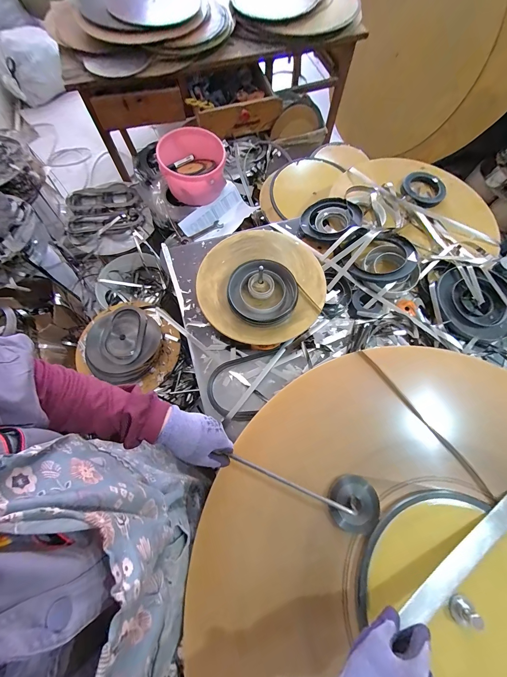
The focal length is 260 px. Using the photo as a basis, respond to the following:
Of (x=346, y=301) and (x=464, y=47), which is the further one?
(x=464, y=47)

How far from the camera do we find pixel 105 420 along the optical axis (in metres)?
0.338

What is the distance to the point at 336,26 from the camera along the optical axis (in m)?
1.008

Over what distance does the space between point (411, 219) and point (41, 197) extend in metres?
1.479

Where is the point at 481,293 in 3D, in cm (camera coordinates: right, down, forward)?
(53.9, -10.7, 61.1)

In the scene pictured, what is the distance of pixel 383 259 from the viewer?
66.2 cm

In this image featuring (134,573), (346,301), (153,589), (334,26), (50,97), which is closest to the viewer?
(134,573)

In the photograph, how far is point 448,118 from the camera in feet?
4.718

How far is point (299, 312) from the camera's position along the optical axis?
563 millimetres

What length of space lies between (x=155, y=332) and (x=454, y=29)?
211.1cm

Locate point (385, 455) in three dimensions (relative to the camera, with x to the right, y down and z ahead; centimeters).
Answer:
(23.8, 21.1, 46.8)

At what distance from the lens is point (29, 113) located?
1.536 m

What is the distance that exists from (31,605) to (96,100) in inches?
48.72

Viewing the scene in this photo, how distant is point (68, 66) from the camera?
0.835 metres

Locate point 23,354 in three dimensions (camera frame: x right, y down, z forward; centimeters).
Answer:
(-26.0, 1.8, 29.3)

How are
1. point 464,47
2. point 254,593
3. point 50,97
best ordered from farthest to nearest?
point 50,97, point 464,47, point 254,593

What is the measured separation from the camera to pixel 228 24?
3.188ft

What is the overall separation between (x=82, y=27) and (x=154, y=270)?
742mm

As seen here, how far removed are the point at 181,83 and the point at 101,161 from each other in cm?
87.5

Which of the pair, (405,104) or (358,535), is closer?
(358,535)

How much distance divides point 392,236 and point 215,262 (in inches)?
18.01

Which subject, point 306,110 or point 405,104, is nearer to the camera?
point 306,110

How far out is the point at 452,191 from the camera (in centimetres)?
78.0
